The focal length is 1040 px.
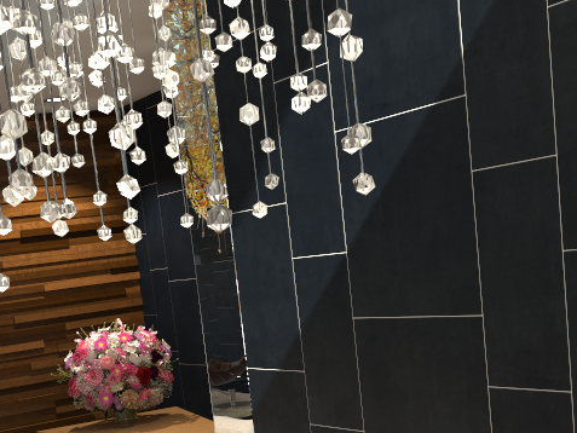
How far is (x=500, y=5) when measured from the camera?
2.71 metres

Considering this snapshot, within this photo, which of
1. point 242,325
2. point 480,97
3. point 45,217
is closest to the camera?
point 45,217

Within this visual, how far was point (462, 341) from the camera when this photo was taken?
2.87 meters

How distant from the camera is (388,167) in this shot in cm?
308

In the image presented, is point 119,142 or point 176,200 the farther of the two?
point 176,200

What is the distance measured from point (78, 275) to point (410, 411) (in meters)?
4.49

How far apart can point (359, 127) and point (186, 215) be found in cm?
77

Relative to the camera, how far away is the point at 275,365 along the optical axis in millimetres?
3647

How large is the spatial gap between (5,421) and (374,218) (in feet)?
14.5

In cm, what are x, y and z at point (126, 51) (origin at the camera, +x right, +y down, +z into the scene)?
(-41, -41, 273)

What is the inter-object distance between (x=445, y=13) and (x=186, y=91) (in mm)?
1369

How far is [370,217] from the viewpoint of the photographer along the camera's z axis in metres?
3.16

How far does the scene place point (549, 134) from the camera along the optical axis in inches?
102

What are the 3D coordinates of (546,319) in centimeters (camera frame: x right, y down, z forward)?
(62, 26, 263)

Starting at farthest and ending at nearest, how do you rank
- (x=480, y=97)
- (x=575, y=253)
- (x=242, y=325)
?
1. (x=242, y=325)
2. (x=480, y=97)
3. (x=575, y=253)

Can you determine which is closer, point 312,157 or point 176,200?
point 312,157

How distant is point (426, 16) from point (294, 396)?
4.31 feet

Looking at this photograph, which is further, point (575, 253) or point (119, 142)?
point (575, 253)

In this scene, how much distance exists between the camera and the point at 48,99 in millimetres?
6706

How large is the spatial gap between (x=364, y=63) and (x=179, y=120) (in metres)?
1.11

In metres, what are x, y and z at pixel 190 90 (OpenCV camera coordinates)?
(-0.36, -0.45, 3.97)

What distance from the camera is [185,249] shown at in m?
6.82

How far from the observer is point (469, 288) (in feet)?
9.31
